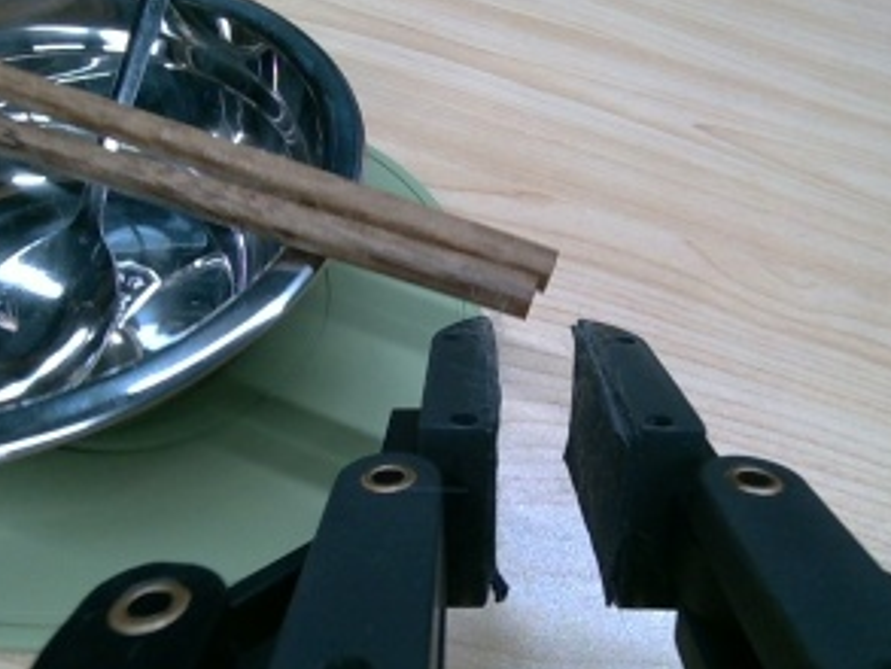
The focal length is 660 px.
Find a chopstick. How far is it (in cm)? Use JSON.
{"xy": [263, 196], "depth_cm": 9.8}
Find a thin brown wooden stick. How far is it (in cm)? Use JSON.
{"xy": [159, 135], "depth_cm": 10.0}
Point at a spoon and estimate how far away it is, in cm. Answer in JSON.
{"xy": [13, 351], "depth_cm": 13.8}
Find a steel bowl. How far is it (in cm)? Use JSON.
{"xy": [244, 80], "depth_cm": 15.9}
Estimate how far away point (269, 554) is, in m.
0.133
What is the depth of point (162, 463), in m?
0.140
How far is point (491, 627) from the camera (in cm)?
13.4
